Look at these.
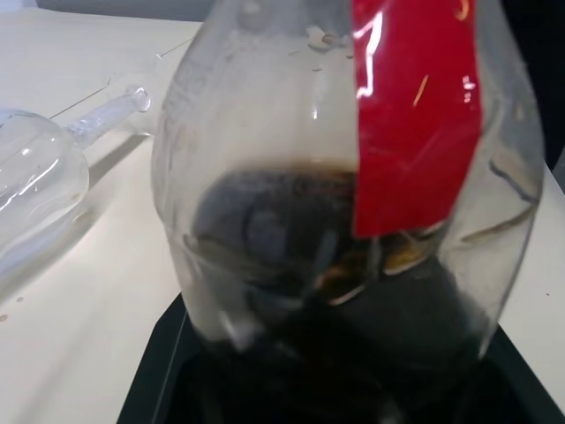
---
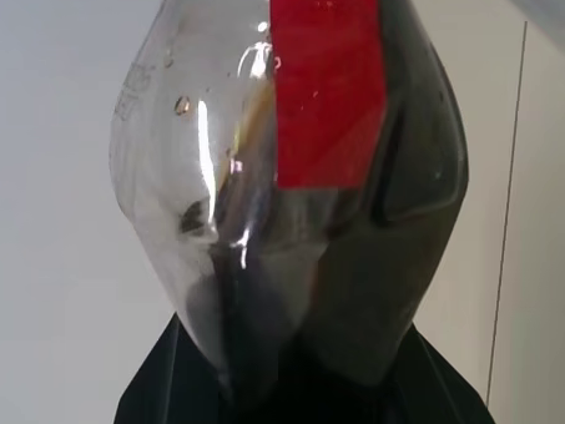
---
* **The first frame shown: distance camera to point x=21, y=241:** 7.1 inches.
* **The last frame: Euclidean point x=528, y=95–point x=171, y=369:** 12.2 inches.
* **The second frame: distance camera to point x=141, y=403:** 2.4 inches.
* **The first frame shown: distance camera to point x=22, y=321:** 6.0 inches.
